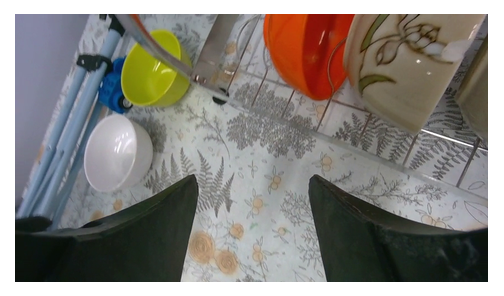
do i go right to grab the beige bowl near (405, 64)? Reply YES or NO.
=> YES
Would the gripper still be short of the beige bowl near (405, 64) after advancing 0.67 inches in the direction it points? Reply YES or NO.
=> YES
